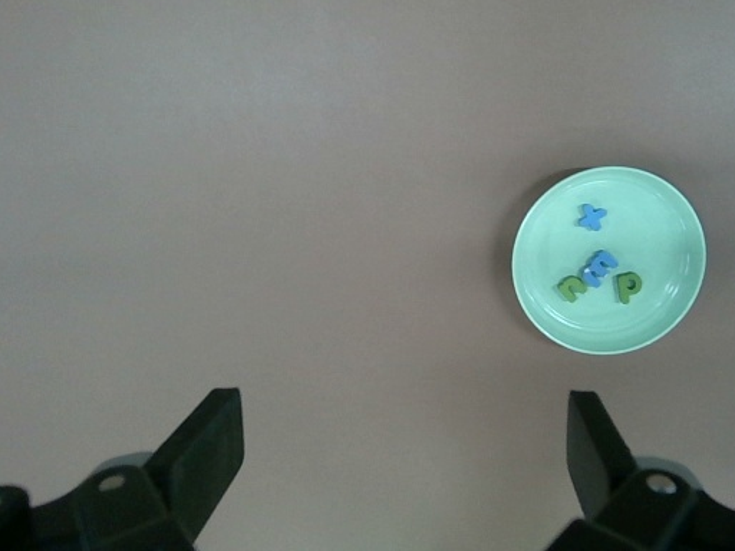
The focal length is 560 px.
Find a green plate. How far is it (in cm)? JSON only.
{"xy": [651, 228], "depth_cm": 58.8}
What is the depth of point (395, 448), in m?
0.64
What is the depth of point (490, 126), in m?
0.58
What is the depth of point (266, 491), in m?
0.65
